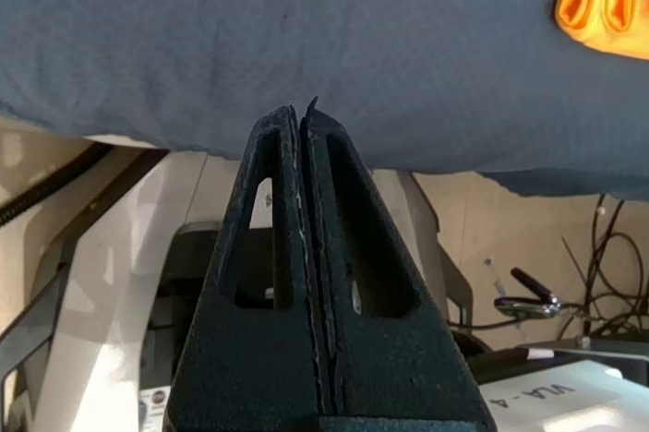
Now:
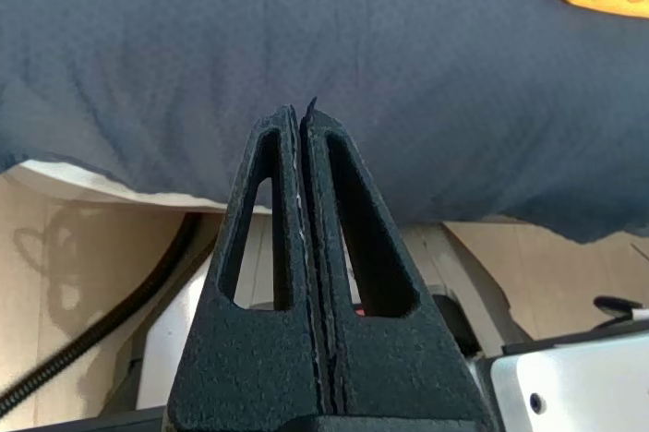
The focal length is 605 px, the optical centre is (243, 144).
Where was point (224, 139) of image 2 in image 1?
[163, 127]
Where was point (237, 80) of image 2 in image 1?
[178, 97]
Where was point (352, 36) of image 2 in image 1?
[317, 71]
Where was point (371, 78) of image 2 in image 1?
[333, 105]
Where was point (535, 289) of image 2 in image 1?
[474, 186]
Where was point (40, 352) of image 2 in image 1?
out of view
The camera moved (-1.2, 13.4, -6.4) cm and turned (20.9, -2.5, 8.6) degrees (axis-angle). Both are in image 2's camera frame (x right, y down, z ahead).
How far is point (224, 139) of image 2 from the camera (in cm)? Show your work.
Match in image 1: (163, 127)
Lens distortion: small
Corrected for the turn = (163, 127) rotated by (-20.9, 2.5, -8.6) degrees = (201, 366)
Parallax in y = 366 − 139 = 227 px
Pixels from centre = 366 − 144 = 222 px
Depth = (focal length × move down − pixels from centre × move ahead) / parallax = (605 × 13.4 − 222 × (-6.4)) / 227 = (8107 − (-1420.8)) / 227 = 9527.8 / 227 = 42.0 cm
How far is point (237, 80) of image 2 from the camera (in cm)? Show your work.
Match in image 1: (178, 97)
Lens distortion: small
Corrected for the turn = (178, 97) rotated by (-20.9, 2.5, -8.6) degrees = (213, 331)
Parallax in y = 331 − 80 = 251 px
Pixels from centre = 331 − 144 = 187 px
Depth = (focal length × move down − pixels from centre × move ahead) / parallax = (605 × 13.4 − 187 × (-6.4)) / 251 = (8107 − (-1196.8)) / 251 = 9303.8 / 251 = 37.1 cm
